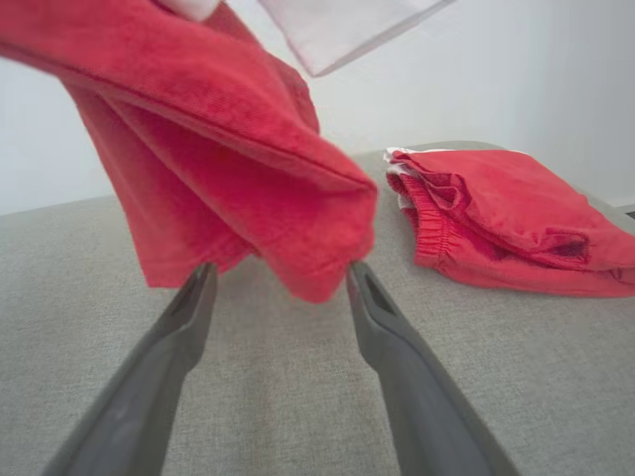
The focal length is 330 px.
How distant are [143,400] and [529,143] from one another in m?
0.771

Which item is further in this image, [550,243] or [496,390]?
[550,243]

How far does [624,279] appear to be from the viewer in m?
0.206

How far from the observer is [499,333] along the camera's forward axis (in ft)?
0.634

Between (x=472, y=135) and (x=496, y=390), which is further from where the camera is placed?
(x=472, y=135)

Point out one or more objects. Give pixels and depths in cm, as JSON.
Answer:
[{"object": "folded garment", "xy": [517, 219], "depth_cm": 21.3}]

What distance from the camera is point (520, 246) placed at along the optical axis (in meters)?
0.206

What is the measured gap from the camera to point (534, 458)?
141 millimetres

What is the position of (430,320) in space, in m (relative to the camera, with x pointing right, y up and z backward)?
(0.070, -0.052, -0.203)

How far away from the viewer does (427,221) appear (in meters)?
0.215

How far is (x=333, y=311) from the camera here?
0.212 m

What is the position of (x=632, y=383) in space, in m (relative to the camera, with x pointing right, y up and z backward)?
(0.161, -0.074, -0.163)

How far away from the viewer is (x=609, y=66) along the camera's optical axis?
1.972 ft

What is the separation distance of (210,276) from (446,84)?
23.83 inches

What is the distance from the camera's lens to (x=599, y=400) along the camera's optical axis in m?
0.158

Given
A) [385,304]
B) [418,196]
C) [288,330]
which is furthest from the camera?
[418,196]

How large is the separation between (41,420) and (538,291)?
307mm

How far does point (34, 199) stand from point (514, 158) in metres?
0.749
